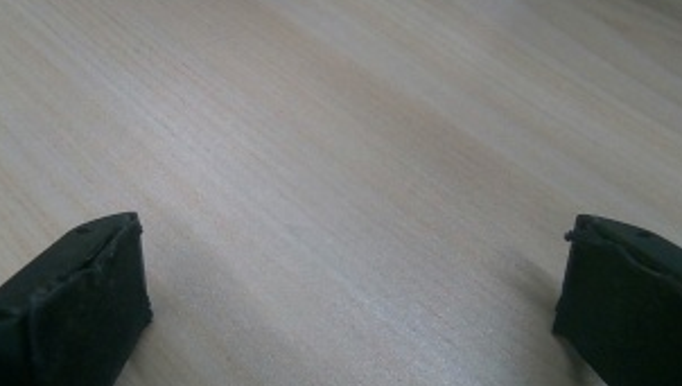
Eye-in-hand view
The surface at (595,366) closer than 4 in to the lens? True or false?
true
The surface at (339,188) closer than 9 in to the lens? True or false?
true
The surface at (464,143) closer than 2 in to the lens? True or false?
false
